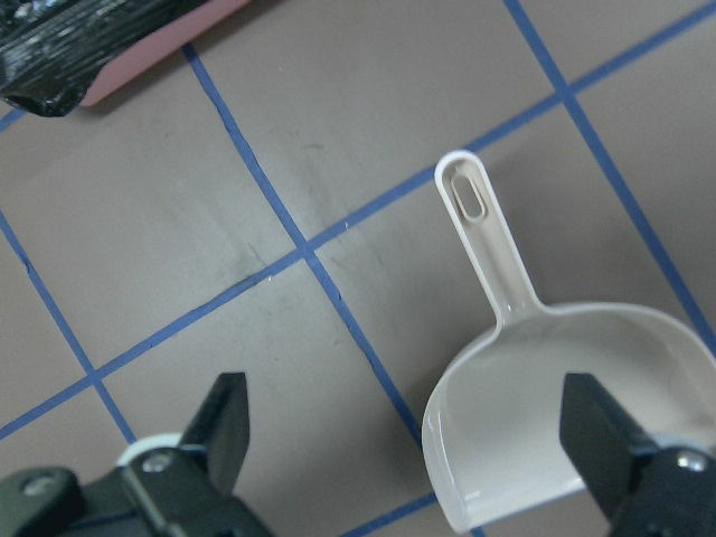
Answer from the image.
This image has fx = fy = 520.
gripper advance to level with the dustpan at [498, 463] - 241 mm
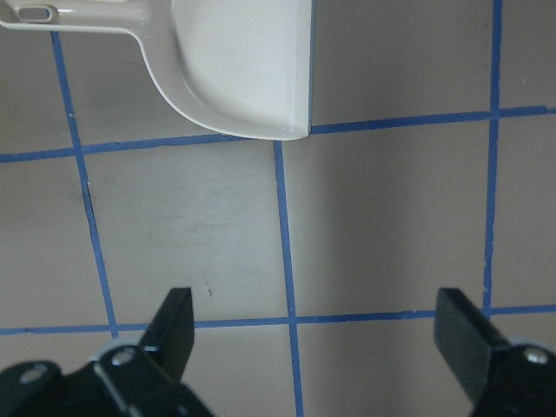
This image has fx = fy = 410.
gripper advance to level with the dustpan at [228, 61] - 318 mm
